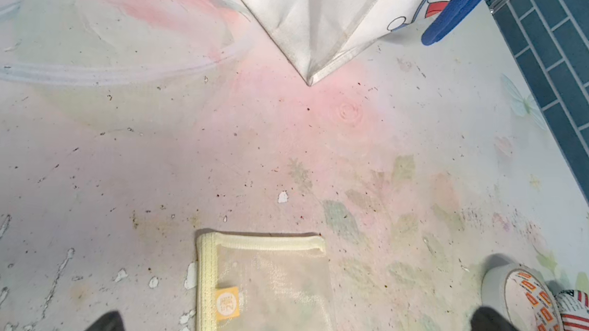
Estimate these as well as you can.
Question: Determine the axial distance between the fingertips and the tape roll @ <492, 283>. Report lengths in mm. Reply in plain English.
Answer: The fingertips would draw level with the tape roll @ <492, 283> after a forward move of 207 millimeters.

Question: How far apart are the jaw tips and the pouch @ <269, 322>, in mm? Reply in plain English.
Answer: The gap between the jaw tips and the pouch @ <269, 322> is about 219 millimeters.

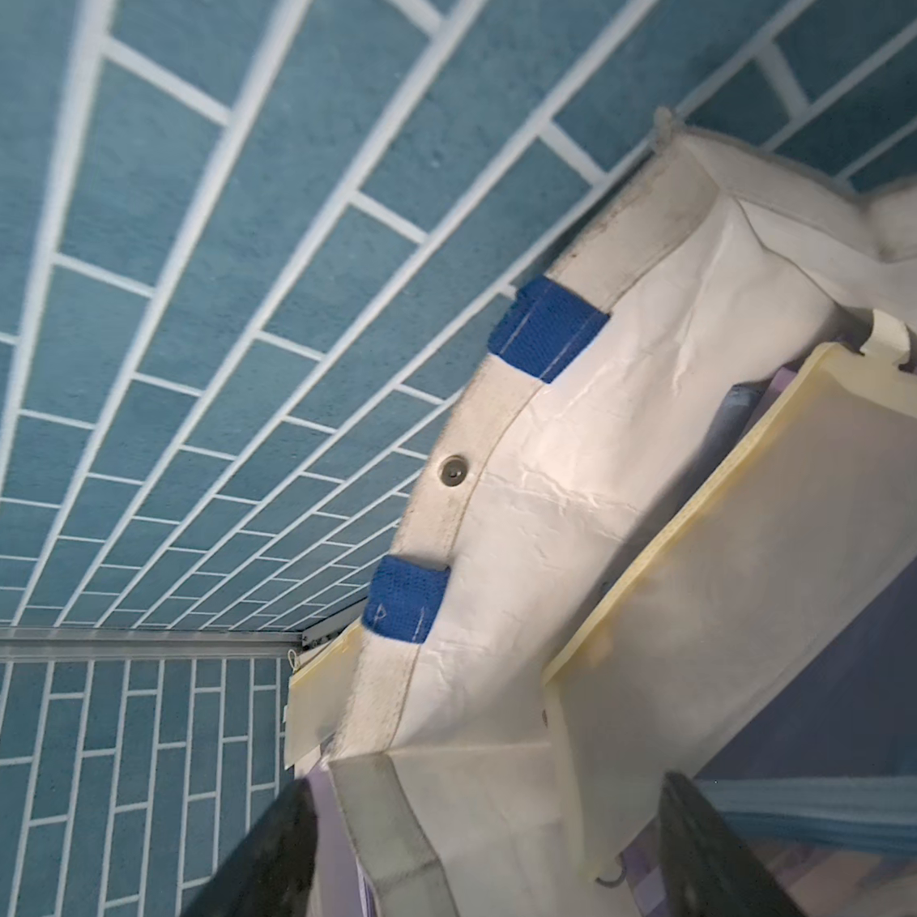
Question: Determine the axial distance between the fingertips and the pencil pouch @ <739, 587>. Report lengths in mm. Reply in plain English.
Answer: The fingertips would draw level with the pencil pouch @ <739, 587> after a forward move of 131 millimeters.

